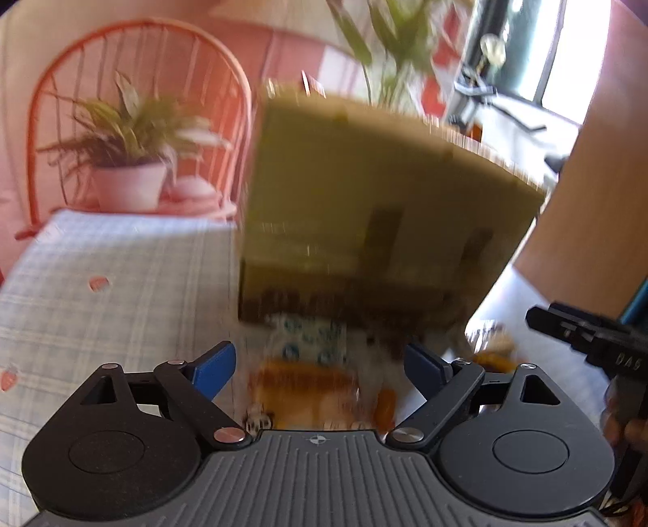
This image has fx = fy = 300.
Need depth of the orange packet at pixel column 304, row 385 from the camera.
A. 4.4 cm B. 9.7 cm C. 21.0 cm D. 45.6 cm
C
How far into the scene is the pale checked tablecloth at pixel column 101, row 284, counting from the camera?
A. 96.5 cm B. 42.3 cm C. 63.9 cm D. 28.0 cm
D
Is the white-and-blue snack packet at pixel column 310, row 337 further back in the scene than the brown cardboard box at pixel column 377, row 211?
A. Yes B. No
A
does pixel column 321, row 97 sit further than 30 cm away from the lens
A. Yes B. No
B
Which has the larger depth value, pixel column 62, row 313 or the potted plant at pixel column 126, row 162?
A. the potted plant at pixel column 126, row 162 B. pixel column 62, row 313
A
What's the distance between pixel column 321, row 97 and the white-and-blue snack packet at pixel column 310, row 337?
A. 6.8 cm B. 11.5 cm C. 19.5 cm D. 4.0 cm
C
